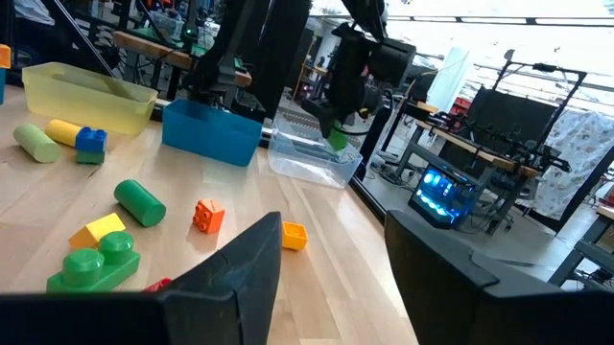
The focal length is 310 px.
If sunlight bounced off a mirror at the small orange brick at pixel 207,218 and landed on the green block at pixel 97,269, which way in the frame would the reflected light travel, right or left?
Left

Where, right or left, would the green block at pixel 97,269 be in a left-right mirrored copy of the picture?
Right

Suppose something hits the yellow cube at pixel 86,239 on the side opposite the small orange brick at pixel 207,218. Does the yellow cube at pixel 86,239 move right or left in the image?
Right

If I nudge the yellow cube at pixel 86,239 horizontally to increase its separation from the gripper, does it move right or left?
Left

